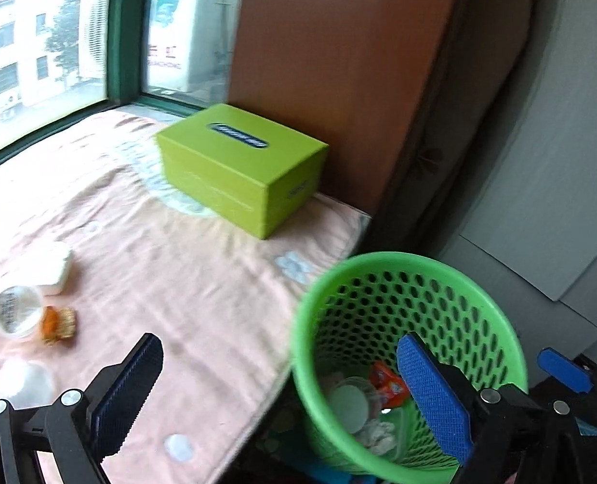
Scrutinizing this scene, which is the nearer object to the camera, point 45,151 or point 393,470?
point 393,470

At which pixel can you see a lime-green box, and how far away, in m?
(240, 166), 0.333 m

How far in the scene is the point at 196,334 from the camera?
263 mm

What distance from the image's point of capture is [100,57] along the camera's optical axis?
55.5 centimetres

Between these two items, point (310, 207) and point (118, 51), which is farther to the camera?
point (118, 51)

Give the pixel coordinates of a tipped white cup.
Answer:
[16,311]

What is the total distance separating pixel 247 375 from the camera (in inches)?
9.60

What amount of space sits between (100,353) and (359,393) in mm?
347

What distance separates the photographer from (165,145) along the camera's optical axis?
37.4cm

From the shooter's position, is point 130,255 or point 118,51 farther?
point 118,51

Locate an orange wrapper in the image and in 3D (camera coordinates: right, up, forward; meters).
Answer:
[57,325], at (-0.231, -0.079, 0.207)

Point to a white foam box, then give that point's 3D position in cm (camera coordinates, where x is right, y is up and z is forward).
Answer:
(54,270), at (-26.7, -2.8, 24.4)

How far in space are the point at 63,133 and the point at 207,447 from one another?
0.72 metres

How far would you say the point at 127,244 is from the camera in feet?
1.07

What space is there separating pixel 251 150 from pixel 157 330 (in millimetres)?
240

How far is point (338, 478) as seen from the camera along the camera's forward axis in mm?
332

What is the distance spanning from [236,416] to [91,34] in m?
0.89

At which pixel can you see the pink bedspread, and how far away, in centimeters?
(182, 272), 31.3 centimeters

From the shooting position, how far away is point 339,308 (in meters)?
0.35

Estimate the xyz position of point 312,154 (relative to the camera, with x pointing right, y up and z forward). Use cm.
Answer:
(2.0, 11.4, 37.5)

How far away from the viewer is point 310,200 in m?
0.45

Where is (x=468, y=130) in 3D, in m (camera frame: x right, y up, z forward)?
(0.404, 0.264, 0.581)

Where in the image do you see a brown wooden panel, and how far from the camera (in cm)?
(351, 46), 32.9 cm
